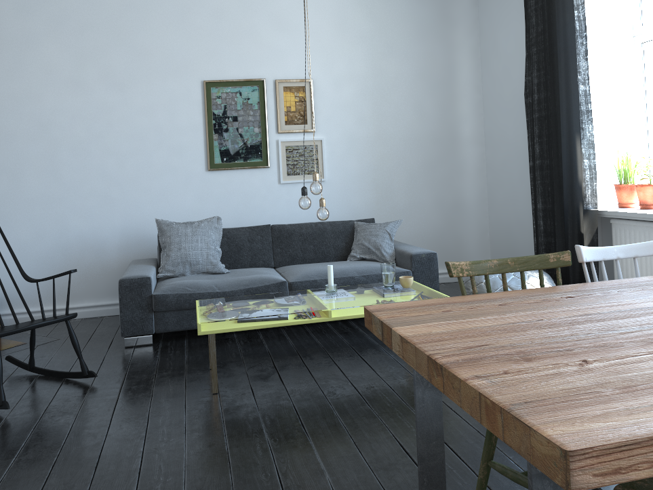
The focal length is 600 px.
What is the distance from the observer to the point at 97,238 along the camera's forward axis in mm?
5205

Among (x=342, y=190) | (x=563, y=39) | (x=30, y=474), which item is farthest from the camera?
(x=342, y=190)

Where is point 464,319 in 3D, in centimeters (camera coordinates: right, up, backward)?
(38, -20, -166)

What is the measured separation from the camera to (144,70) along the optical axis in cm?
513

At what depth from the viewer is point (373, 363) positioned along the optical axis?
11.9 ft

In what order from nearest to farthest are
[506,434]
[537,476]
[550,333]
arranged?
[506,434]
[537,476]
[550,333]

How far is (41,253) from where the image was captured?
5.12 metres

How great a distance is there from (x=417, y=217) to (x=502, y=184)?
87 centimetres

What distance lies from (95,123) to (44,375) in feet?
7.57

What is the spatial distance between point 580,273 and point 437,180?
5.86 feet

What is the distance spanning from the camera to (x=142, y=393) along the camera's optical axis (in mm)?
3337

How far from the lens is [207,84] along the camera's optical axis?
5255mm

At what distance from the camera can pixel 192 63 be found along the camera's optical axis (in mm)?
5219

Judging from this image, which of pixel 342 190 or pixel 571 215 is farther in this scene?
pixel 342 190

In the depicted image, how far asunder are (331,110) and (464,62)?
4.83 feet

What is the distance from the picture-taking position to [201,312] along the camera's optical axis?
11.0 metres

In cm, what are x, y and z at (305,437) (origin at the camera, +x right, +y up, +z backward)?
(-9, -82, -269)

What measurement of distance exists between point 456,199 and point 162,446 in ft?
13.2

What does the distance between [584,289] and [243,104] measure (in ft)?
13.2

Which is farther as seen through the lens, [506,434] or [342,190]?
[342,190]

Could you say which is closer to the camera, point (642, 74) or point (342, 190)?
point (642, 74)

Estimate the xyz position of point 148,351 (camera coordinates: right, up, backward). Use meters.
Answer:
(-1.19, -0.71, -4.13)

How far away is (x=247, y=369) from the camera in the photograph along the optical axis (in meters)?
3.65
